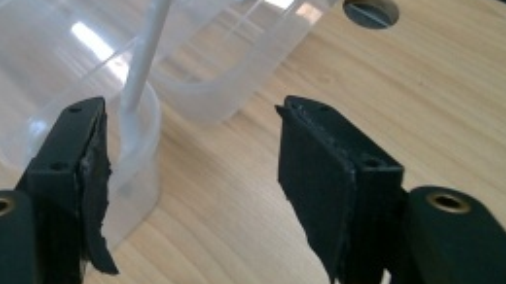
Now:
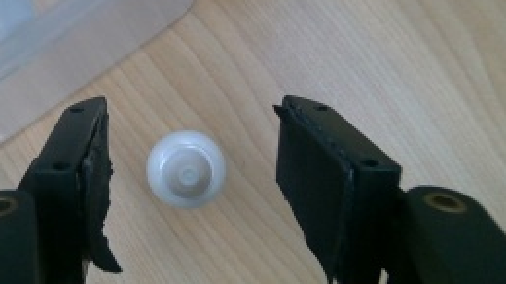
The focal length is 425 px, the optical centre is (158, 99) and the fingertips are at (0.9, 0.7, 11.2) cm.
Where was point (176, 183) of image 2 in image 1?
out of view
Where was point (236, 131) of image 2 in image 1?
out of view
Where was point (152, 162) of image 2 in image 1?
out of view
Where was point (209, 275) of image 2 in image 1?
out of view
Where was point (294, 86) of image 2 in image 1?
[244, 248]
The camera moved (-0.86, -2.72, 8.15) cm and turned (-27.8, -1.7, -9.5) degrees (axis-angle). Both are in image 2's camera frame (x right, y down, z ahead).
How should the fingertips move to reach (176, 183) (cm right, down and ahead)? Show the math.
Match in image 1: out of view, so can't triangulate
Depth by eye ~ 15.0 cm
Right of the camera = (x - centre x) * depth / focal length = (176 - 158) * 15.0 / 425 = 0.6 cm
Down from the camera = (y - centre y) * depth / focal length = (183 - 99) * 15.0 / 425 = 3.0 cm
From the fingertips = (right, down, depth) - fingertips = (0.6, 3.0, 15.0) - (0.9, 0.7, 11.2) = (-0.3, 2.3, 3.8) cm
Would closing now pinch that exact spot? no
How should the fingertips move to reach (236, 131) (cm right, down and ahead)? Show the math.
Match in image 1: out of view, so can't triangulate
Depth by eye ~ 21.2 cm
Right of the camera = (x - centre x) * depth / focal length = (236 - 158) * 21.2 / 425 = 3.9 cm
Down from the camera = (y - centre y) * depth / focal length = (131 - 99) * 21.2 / 425 = 1.6 cm
From the fingertips = (right, down, depth) - fingertips = (3.9, 1.6, 21.2) - (0.9, 0.7, 11.2) = (3.0, 0.9, 10.0) cm
Would closing now pinch that exact spot? no
